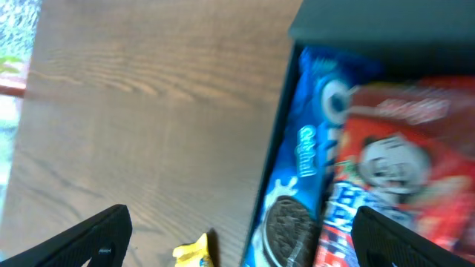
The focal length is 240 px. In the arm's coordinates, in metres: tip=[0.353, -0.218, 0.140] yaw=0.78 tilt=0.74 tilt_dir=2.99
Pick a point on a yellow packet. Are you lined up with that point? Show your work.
Yellow packet: at (191, 253)
Where the gripper would land if lowered straight down: (285, 198)
Gap right in the image ≈ -0.139 m
Gap up in the image ≈ -0.083 m
Image right, in the arm's axes = (cos(yaw), sin(yaw)) = (cos(0.78), sin(0.78)) = (0.711, 0.703)
Image up, in the arm's axes = (-sin(yaw), cos(yaw)) = (-0.703, 0.711)
Move = gap right × image right + gap up × image up = -0.139 × (0.711, 0.703) + (-0.083) × (-0.703, 0.711) = (-0.040, -0.157) m
New position = tip + move = (0.353, -0.218) + (-0.040, -0.157) = (0.313, -0.375) m
Distance to move = √((-0.040)² + (-0.157)²) = 0.162 m
Lined up (within 0.02 m)? 0.162 ≥ 0.02, so no
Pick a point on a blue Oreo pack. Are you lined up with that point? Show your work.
Blue Oreo pack: at (335, 70)
Where the gripper would land if lowered straight down: (285, 198)
Gap right in the image ≈ 0.031 m
Gap up in the image ≈ 0.082 m
Image right, in the arm's axes = (cos(yaw), sin(yaw)) = (cos(0.78), sin(0.78)) = (0.711, 0.703)
Image up, in the arm's axes = (-sin(yaw), cos(yaw)) = (-0.703, 0.711)
Move = gap right × image right + gap up × image up = 0.031 × (0.711, 0.703) + 0.082 × (-0.703, 0.711) = (-0.036, 0.080) m
New position = tip + move = (0.353, -0.218) + (-0.036, 0.080) = (0.317, -0.138) m
Distance to move = √((-0.036)² + 0.080²) = 0.088 m
Lined up (within 0.02 m)? 0.088 ≥ 0.02, so no
